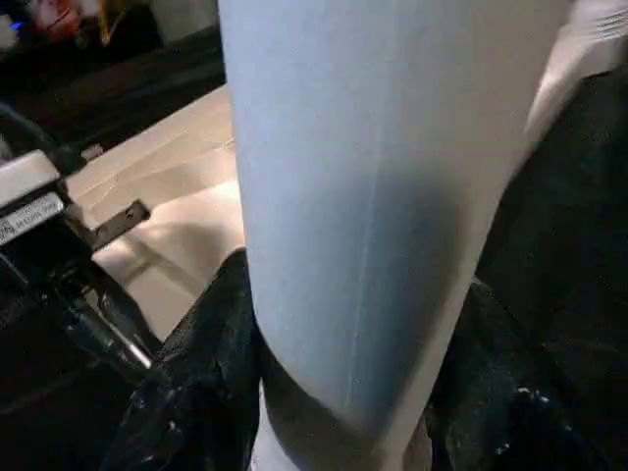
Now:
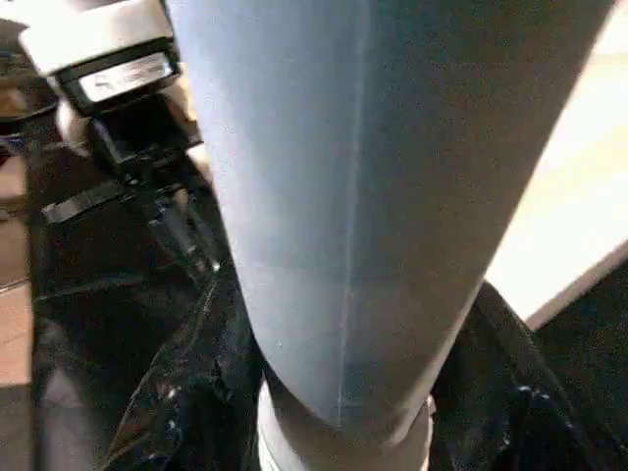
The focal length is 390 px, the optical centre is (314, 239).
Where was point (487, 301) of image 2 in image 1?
on the gripper
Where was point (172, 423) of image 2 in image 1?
on the gripper
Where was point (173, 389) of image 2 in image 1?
on the gripper
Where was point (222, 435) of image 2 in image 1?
on the gripper
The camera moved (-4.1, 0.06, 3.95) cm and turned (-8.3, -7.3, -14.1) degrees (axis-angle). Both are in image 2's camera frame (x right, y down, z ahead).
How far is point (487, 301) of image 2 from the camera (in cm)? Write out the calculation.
Same point in image 1: it moves with the camera, so can't triangulate
Estimated depth: about 7.6 cm
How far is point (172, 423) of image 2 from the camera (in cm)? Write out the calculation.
Same point in image 1: it moves with the camera, so can't triangulate
Estimated depth: about 5.4 cm
